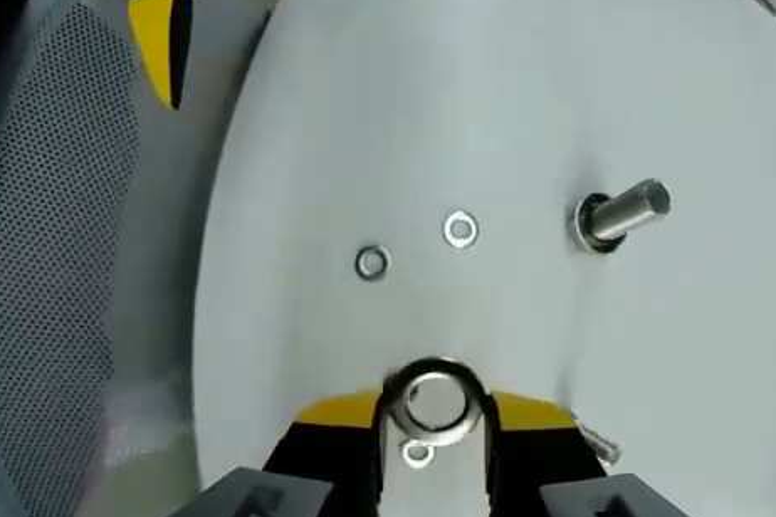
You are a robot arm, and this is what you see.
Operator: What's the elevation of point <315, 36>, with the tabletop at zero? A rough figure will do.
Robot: Relative to the tabletop, the height of point <315, 36> is 0 in.
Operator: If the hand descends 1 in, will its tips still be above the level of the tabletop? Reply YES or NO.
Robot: YES
